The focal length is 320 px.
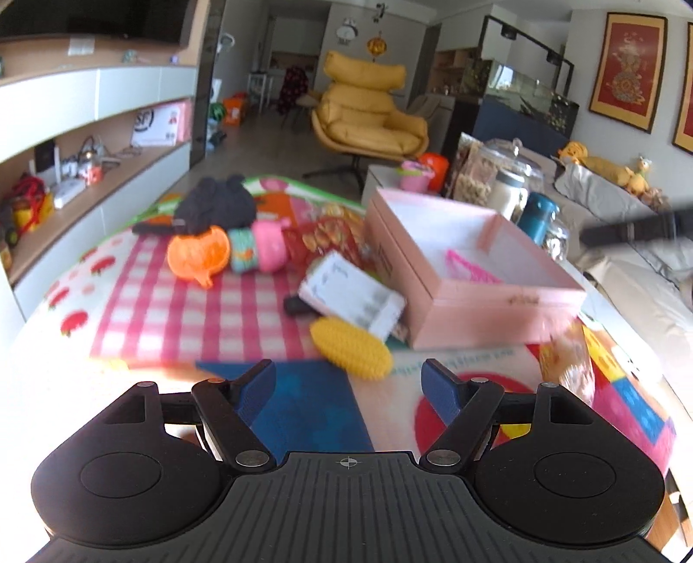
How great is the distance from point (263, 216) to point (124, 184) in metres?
1.185

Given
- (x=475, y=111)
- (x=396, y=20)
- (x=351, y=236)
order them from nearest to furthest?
(x=351, y=236) → (x=475, y=111) → (x=396, y=20)

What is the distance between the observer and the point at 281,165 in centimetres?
243.6

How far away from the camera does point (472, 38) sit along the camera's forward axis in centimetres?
304.4

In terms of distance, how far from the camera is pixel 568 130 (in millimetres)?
2077

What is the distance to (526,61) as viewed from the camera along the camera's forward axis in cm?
251.8

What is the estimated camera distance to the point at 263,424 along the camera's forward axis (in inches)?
7.10

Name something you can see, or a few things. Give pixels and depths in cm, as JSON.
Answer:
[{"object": "black plush", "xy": [216, 204], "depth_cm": 28.4}, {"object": "open pink box", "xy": [471, 299], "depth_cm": 24.1}, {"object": "yellow toy corn", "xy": [352, 347], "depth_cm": 22.3}, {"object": "white card pack", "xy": [352, 295], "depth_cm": 26.4}, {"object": "orange toy pot", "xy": [199, 256], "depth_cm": 26.6}, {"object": "pink toy", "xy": [268, 247], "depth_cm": 28.9}]

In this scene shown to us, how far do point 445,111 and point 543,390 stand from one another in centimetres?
418.6

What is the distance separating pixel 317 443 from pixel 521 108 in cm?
277.1

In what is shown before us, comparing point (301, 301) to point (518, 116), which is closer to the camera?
point (301, 301)

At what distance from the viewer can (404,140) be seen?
1.865 metres

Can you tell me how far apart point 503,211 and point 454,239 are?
1.034ft

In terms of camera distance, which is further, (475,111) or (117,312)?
(475,111)

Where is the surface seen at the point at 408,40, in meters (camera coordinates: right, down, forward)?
(1.050, -4.174, 4.302)

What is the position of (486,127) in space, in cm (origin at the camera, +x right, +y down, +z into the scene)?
(102.2, -115.1, 202.2)

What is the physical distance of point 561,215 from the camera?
1453 millimetres

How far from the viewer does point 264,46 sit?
4.630 metres
